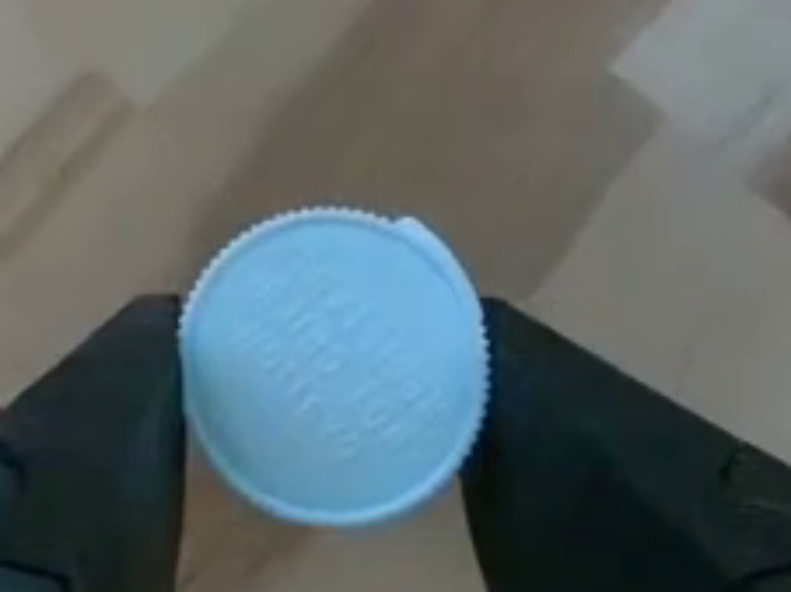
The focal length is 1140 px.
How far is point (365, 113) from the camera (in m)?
0.156
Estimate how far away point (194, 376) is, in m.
0.093
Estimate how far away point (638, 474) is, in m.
0.070
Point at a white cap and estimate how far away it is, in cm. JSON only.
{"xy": [334, 317], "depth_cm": 9.2}
